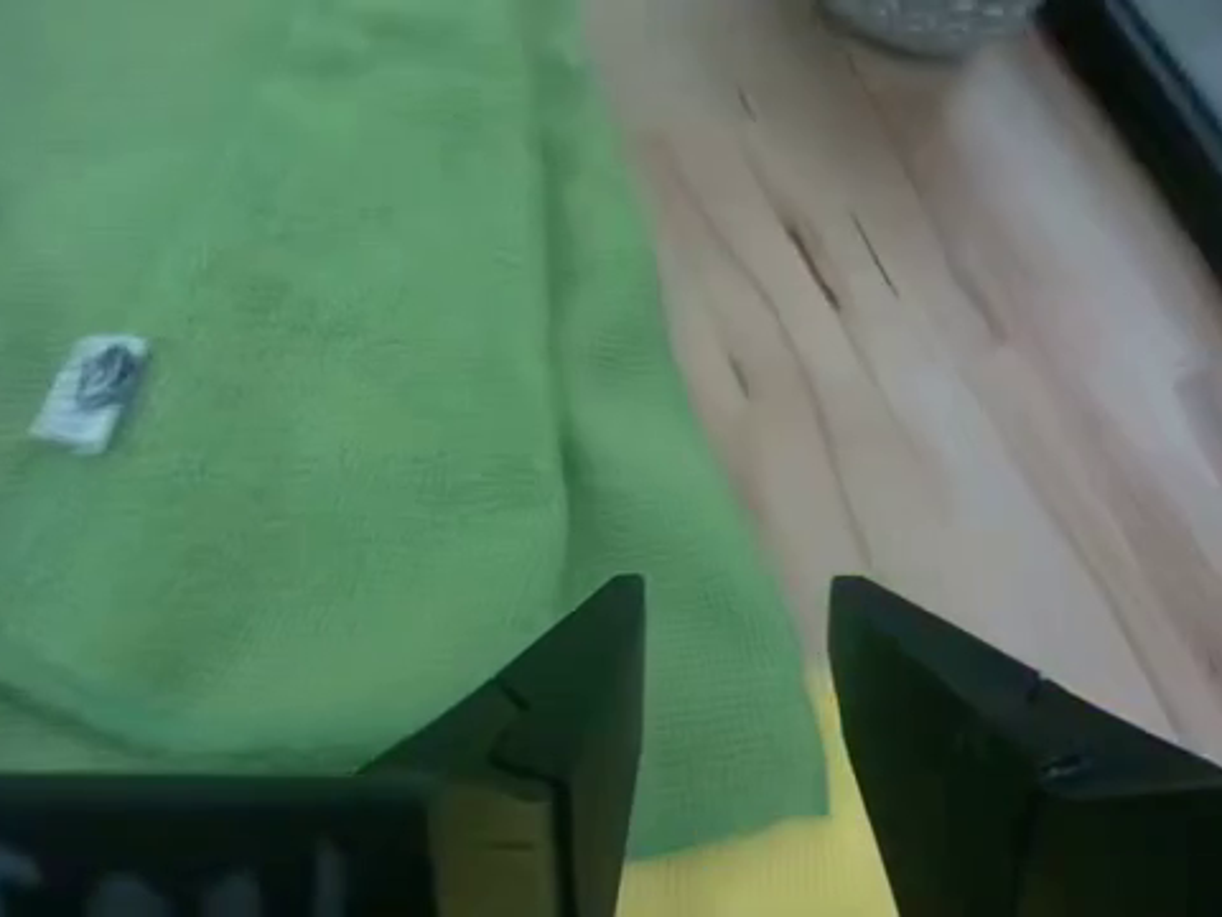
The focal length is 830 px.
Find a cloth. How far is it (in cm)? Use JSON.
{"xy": [296, 187], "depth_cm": 18.3}
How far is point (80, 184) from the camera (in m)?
0.169
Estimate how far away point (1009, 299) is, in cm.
23.8
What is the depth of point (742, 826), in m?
0.149
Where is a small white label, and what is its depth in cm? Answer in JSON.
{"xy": [92, 385], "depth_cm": 15.1}
